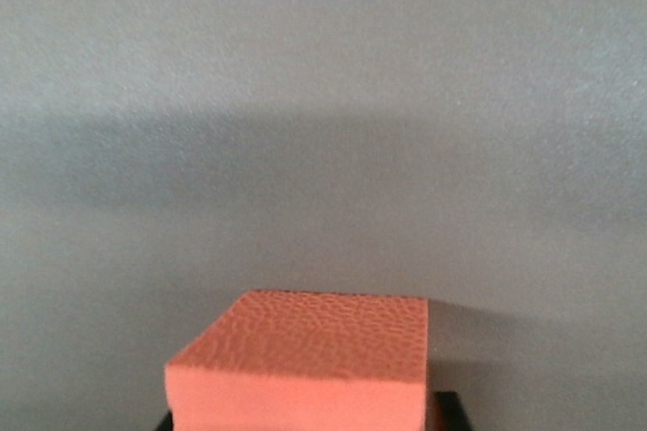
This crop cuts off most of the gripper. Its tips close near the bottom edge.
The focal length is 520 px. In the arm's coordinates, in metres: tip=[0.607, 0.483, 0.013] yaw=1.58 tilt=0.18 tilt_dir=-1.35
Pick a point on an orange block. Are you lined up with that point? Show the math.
Orange block: pixel (298, 395)
Going straight down, the gripper lands at: (319, 411)
Error right in the picture: about 0.006 m (measured in the arm's xy plane; from this camera angle, the point appears left of the landing spot)
Error up in the picture: about 0.027 m
Picture right, in the arm's axes = (cos(yaw), sin(yaw)) = (cos(1.58), sin(1.58)) = (-0.009, 1.000)
Picture up, in the arm's axes = (-sin(yaw), cos(yaw)) = (-1.000, -0.009)
Move = error right * picture right + error up * picture up = 0.006 * (-0.009, 1.000) + 0.027 * (-1.000, -0.009) = (-0.027, 0.006) m
New position = tip + move = (0.607, 0.483) + (-0.027, 0.006) = (0.580, 0.489) m
Distance to move = sqrt((-0.027)^2 + 0.006^2) = 0.028 m
Lined up (within 0.02 m)? 0.028 >= 0.02, so no
